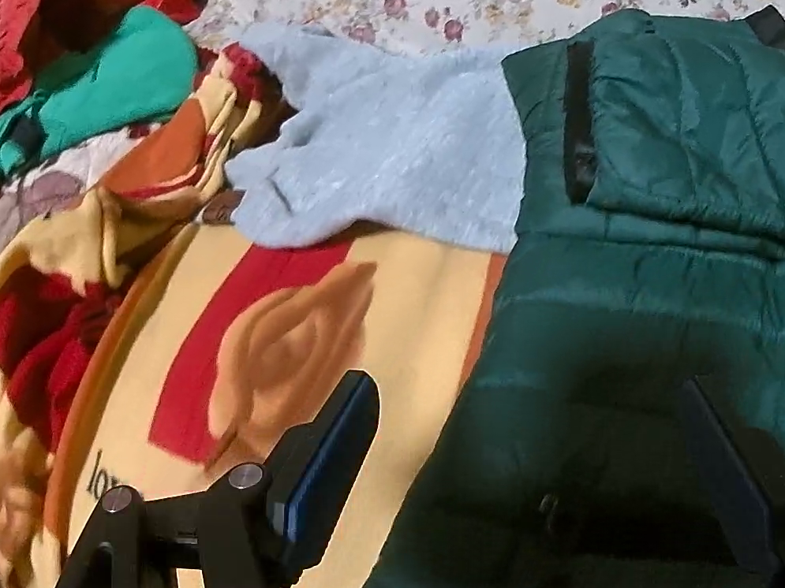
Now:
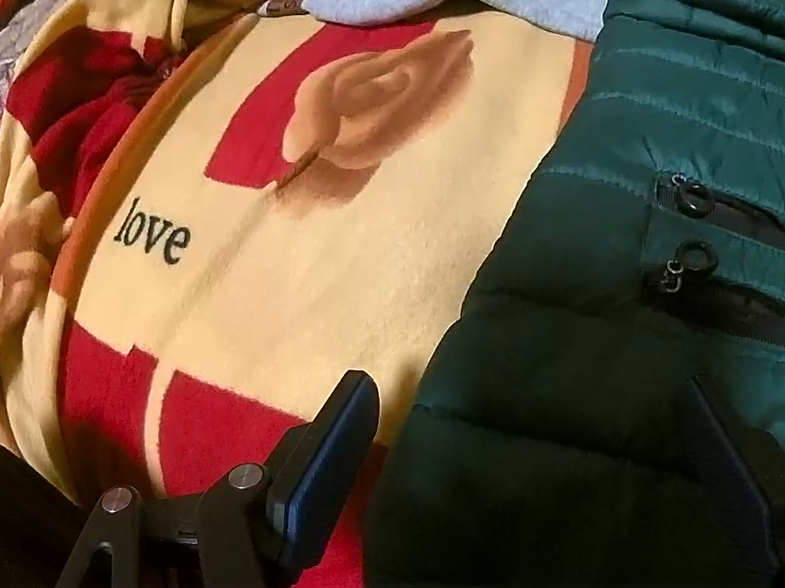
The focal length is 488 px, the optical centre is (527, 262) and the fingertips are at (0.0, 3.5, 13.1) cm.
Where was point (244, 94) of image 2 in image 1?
[177, 344]
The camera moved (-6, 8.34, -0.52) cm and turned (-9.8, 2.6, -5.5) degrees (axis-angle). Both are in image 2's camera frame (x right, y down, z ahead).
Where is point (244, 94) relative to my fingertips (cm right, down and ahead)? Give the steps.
Match in image 1: (177, 344)
Lens distortion: too large to triangulate
Estimated depth ≈ 23.3 cm
Right of the camera ≈ -16.2 cm
Down from the camera ≈ -9.6 cm
Offset = (right, down, depth) − fingertips = (-16.2, -9.6, 23.3) − (0.0, 3.5, 13.1) = (-16.2, -13.1, 10.2) cm
Between the fingers? no
